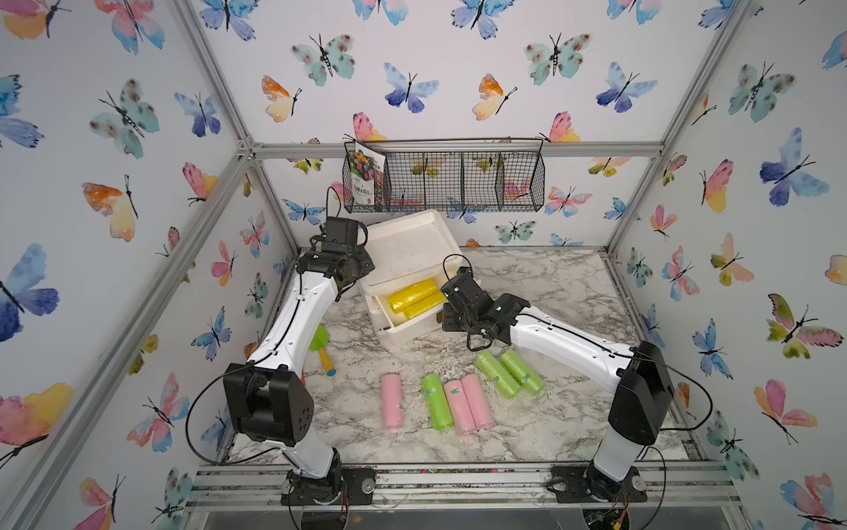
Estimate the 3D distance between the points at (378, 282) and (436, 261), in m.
0.159
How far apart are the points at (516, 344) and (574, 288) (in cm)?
64.1
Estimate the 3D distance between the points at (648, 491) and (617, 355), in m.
0.506
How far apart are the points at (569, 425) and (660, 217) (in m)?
0.674
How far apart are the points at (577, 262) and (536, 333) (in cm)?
75.6
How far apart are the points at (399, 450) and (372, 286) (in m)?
0.403
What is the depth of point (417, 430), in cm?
83.4
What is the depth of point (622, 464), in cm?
59.1
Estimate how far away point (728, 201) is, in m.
0.767
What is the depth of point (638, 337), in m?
1.021
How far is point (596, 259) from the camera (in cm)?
120.8
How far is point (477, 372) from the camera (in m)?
0.930
